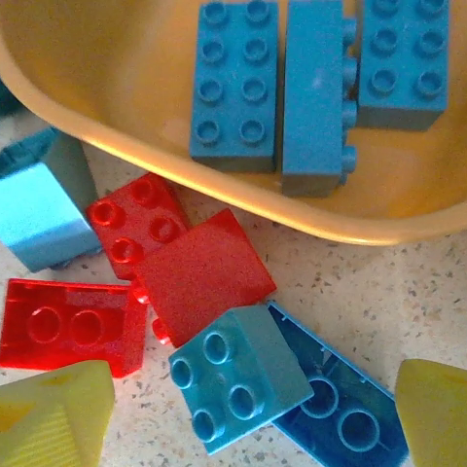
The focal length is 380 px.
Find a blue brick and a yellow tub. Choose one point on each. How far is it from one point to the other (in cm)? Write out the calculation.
Blue brick: pixel (236, 384), depth ~ 10.5 cm
Yellow tub: pixel (100, 68), depth ~ 15.5 cm
Gap across the image ~ 12.4 cm
Depth gap = 15.5 - 10.5 = 5.0 cm
Distance = sqrt(gap across the image**2 + depth gap**2) = sqrt(12.4**2 + 5.0**2) = 13.4 cm
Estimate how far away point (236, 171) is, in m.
0.15
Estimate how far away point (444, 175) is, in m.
0.14
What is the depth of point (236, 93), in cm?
14.0
